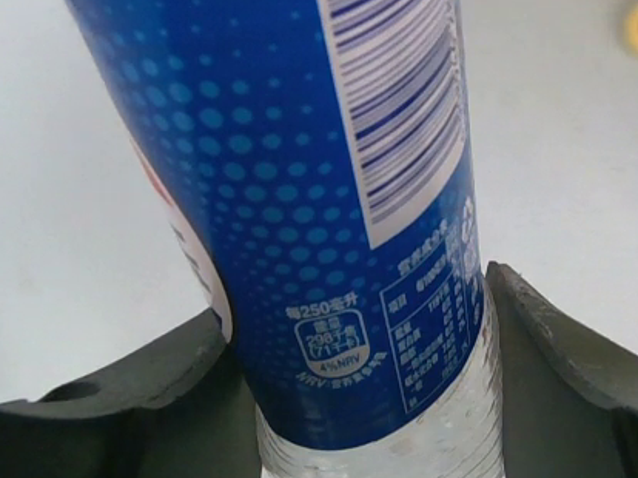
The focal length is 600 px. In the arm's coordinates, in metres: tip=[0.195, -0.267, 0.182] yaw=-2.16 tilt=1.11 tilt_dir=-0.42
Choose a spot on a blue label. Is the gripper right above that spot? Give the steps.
Blue label: at (284, 74)
Going straight down, the gripper lands at: (386, 281)
Error right in the picture ≈ 0.021 m (as if seen from straight overhead; perspective puts the point's pixel left of the landing spot)
Error up in the picture ≈ 0.013 m
Picture right, in the arm's axes = (cos(yaw), sin(yaw)) = (cos(-2.16), sin(-2.16)) = (-0.556, -0.831)
Picture up, in the arm's axes = (-sin(yaw), cos(yaw)) = (0.831, -0.556)
Move = error right · picture right + error up · picture up = 0.021 · (-0.556, -0.831) + 0.013 · (0.831, -0.556) = (-0.001, -0.025) m
Target = tip + move = (0.195, -0.267) + (-0.001, -0.025) = (0.194, -0.292) m
Distance to move = √((-0.001)² + (-0.025)²) = 0.025 m
Lined up (within 0.02 m)? 0.025 ≥ 0.02, so no
